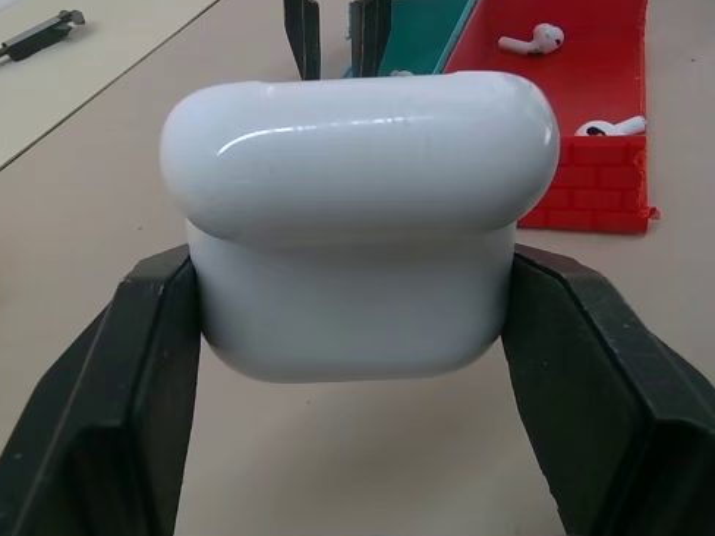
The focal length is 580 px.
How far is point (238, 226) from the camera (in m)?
0.07
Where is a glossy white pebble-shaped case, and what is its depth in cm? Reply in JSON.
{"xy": [353, 207], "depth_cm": 7.1}
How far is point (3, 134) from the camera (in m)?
0.38
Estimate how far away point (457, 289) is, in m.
0.08
